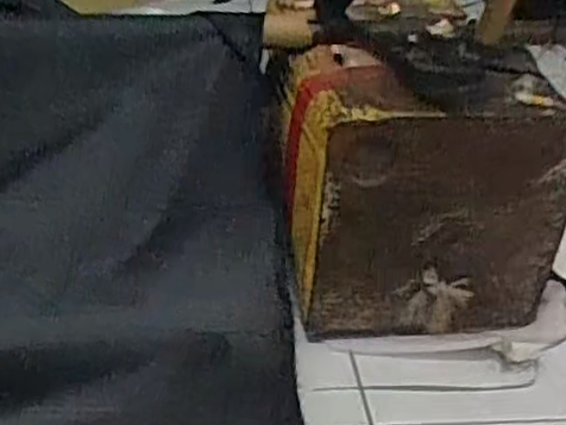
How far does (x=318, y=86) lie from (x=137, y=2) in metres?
1.14

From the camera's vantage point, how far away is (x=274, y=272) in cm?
74.6

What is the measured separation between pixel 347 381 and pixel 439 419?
3.42 inches

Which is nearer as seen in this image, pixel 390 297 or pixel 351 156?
pixel 351 156

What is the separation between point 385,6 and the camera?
0.88 m

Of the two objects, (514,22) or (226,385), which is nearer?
(226,385)

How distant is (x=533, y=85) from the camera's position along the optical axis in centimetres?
70.0

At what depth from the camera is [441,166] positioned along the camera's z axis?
26.16 inches

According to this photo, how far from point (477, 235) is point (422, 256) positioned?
0.172 feet

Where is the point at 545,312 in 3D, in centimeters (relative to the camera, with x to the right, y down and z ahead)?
(26.7, 10.2, 79.5)

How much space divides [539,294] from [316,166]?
0.28 meters

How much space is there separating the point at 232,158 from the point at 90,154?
6.60 inches

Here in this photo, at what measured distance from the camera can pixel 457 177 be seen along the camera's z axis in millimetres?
672

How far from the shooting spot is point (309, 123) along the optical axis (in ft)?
2.21

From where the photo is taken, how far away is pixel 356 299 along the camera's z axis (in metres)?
0.73

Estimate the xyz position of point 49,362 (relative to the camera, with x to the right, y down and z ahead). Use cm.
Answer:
(-20.9, 13.4, 67.9)

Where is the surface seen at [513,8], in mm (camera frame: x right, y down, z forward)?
(219, -193, 755)

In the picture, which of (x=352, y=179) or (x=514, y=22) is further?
(x=514, y=22)

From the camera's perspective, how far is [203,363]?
696 millimetres

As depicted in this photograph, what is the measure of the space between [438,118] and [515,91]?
90 millimetres

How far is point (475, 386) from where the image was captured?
71.2cm
